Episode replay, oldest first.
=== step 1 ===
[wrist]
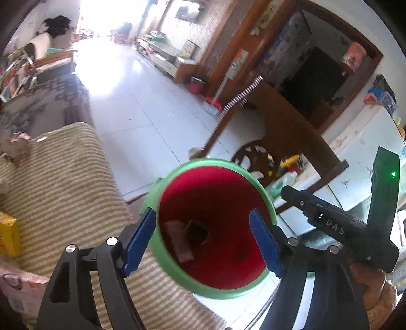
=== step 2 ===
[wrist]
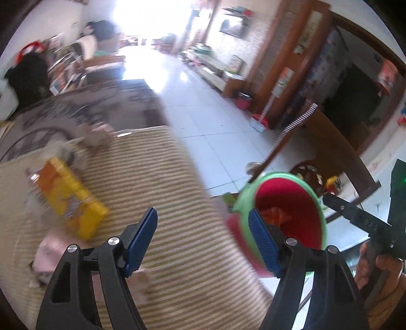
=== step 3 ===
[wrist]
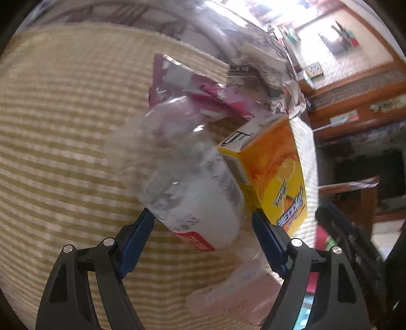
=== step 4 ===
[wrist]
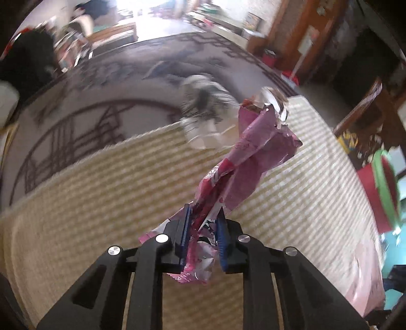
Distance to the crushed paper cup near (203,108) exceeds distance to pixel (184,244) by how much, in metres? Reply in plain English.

Estimated 0.09 m.

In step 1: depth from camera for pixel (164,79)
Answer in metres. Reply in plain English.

Maybe 2.12 m.

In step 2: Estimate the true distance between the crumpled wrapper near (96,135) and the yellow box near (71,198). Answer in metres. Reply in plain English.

0.16 m

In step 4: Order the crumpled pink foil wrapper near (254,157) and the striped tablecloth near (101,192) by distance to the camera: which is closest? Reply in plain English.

The crumpled pink foil wrapper, by the look of it.

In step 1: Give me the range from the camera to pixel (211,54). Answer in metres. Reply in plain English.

Maybe 1.86 m.

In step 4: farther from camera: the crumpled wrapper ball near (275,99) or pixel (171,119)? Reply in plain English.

Farther: pixel (171,119)

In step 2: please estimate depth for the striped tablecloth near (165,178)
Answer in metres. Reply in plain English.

Estimated at 0.31 m.

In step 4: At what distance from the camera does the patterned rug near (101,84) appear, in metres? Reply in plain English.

0.21 m or so.

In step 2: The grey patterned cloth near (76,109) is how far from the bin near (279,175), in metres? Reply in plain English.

roughly 0.64 m

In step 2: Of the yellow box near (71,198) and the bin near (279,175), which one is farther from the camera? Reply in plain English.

The farther one is the bin.

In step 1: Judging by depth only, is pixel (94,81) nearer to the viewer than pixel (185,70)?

Yes.

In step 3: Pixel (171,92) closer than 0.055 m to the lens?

No.

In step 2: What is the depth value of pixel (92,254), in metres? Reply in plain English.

Approximately 0.06 m.

